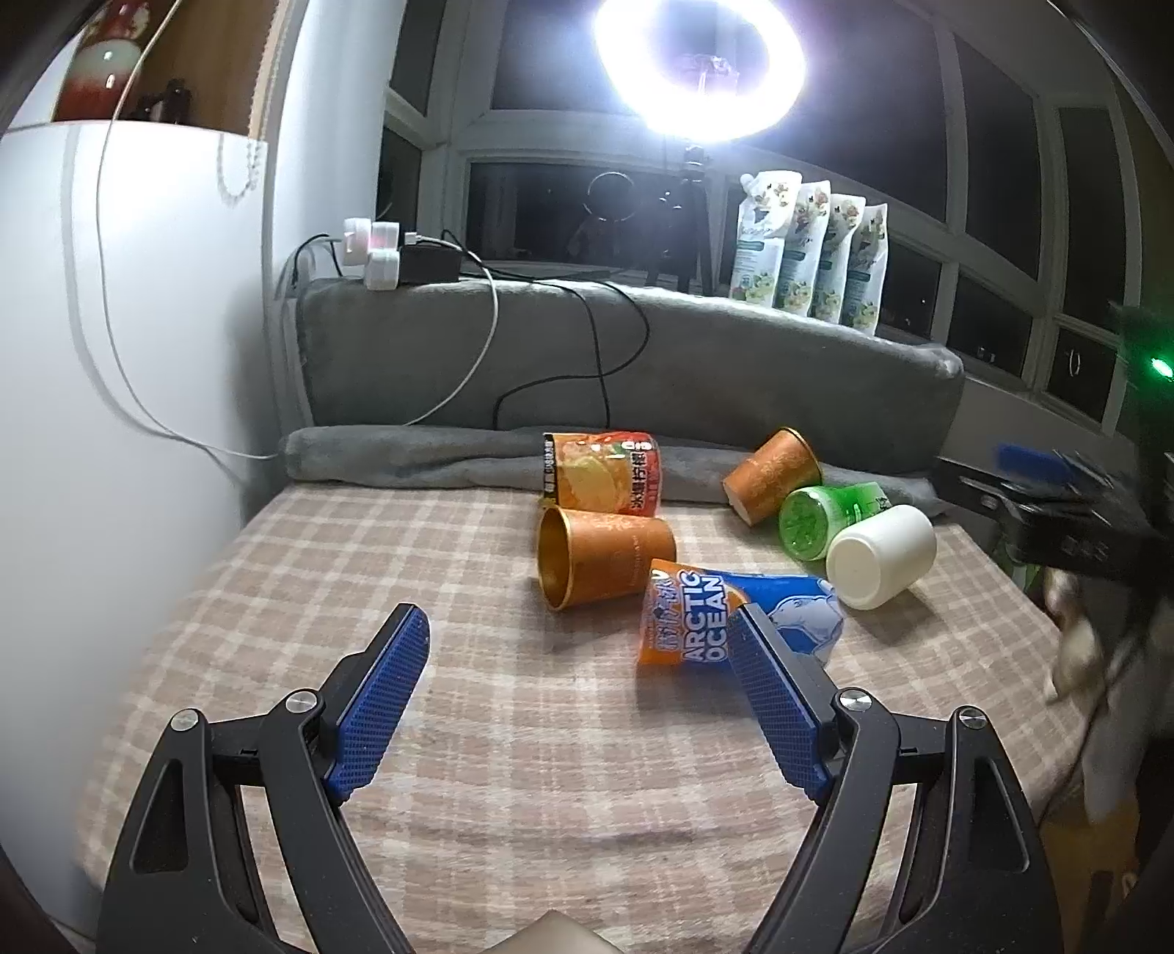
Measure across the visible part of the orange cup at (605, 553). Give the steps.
True size ≈ 5.7 cm
Edge pixels: (600, 599), (610, 514)
Size in pixels = √((610 - 600)² + (599 - 514)²) = 86 px
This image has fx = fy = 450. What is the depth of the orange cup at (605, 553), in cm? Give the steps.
Depth = focal length · true size / size in pixels = 450 · 5.7 / 86 = 29.8 cm
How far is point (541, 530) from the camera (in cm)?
33.8
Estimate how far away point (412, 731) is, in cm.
20.8
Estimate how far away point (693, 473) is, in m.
0.442
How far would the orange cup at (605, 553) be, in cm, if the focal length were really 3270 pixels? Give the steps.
Depth = focal length · true size / size in pixels = 3270 · 5.7 / 86 = 216.7 cm
